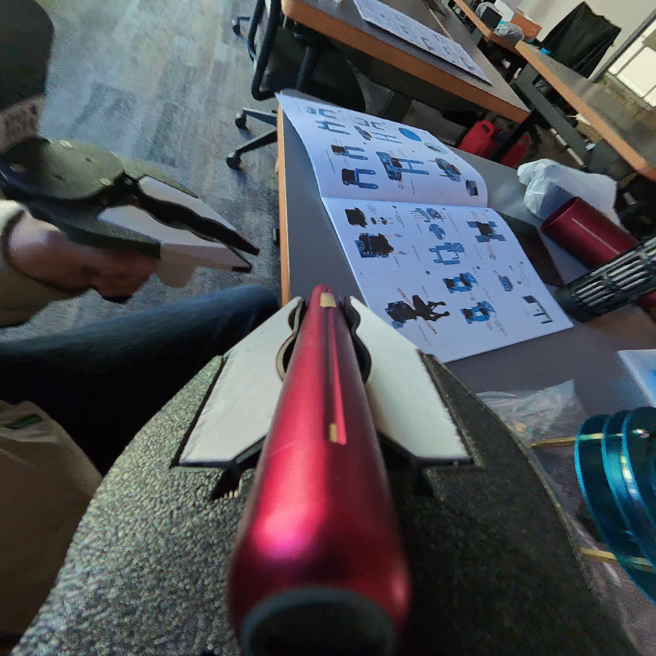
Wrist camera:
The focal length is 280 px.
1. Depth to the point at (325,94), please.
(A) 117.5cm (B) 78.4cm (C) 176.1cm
A
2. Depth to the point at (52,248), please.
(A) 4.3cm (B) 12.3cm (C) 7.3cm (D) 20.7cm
D
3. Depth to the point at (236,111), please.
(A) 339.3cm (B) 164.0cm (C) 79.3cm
B
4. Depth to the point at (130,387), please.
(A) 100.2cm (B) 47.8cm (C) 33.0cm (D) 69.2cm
C
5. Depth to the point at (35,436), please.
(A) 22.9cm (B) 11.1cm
A
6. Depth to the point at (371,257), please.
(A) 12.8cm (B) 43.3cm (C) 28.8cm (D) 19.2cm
C
